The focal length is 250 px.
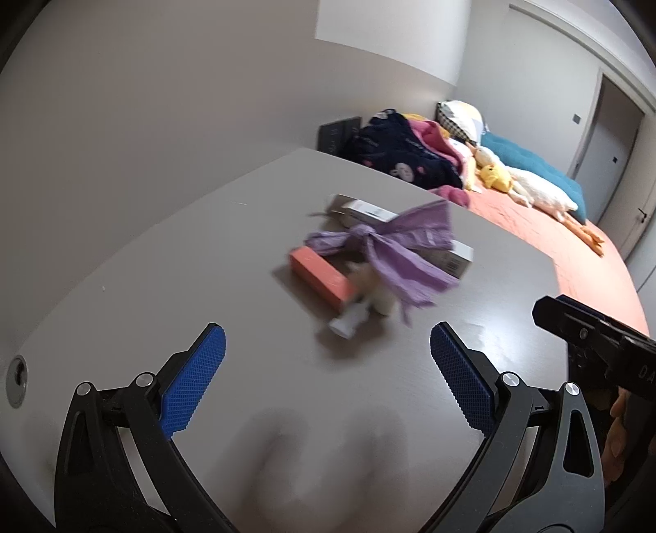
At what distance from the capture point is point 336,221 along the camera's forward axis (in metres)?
0.286

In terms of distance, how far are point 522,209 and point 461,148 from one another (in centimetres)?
51.3

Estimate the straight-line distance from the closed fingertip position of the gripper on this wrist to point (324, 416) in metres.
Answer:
0.065

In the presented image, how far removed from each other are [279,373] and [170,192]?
0.789 ft

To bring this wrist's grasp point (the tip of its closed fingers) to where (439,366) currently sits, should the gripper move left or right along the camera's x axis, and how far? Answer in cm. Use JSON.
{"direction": "right", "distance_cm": 4.8}

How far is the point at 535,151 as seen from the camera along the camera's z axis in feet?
6.003

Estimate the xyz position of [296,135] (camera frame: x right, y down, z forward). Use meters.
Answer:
(-0.059, -0.221, 0.406)

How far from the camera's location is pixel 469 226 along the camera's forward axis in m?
0.316

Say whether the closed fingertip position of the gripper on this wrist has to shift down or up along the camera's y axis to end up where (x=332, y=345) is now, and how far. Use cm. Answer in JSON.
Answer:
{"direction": "down", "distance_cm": 2.7}

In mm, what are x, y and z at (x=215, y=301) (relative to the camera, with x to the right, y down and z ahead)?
(-95, 33, 194)

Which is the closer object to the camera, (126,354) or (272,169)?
(126,354)

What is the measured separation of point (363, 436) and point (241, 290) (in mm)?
148

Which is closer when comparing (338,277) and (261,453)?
(261,453)

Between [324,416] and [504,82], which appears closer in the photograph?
[324,416]

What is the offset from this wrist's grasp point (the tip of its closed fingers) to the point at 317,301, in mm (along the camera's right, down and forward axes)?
(-10, -2, 75)

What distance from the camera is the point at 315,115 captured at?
41.8cm

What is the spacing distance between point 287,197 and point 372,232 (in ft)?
0.465

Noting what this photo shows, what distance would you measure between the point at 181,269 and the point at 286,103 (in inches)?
11.70

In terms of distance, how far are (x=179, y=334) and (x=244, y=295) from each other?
0.213ft

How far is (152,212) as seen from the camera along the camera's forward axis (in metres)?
0.239

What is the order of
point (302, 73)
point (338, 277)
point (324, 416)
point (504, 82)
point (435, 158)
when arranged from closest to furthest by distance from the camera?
point (324, 416) < point (338, 277) < point (302, 73) < point (435, 158) < point (504, 82)

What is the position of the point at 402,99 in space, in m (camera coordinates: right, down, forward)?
(0.262, -0.589, 0.757)

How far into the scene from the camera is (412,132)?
1.661 feet

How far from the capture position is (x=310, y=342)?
179 millimetres

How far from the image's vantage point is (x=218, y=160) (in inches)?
11.54

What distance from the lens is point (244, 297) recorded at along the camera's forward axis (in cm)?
20.0

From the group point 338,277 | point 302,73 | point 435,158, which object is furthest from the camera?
point 435,158
